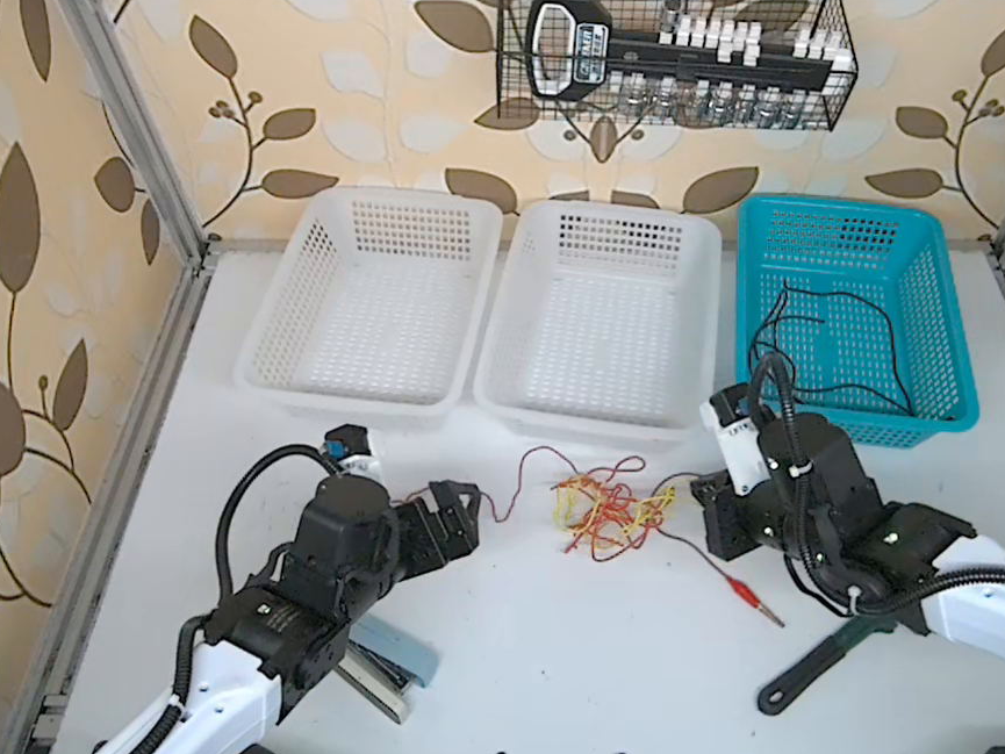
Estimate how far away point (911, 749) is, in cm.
80.8
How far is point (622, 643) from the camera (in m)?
0.88
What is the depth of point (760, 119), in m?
0.90
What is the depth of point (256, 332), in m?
1.01
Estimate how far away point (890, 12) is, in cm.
98.0
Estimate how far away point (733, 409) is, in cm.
74.0
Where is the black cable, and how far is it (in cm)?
(763, 336), 111.2 cm
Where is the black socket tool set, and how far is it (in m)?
(576, 51), 0.857 m
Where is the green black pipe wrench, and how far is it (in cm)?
(772, 695), 83.4 cm
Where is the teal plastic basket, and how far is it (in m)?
(874, 292), 1.166 m
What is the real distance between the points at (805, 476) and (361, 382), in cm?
61.7
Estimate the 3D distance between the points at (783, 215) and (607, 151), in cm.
25.2
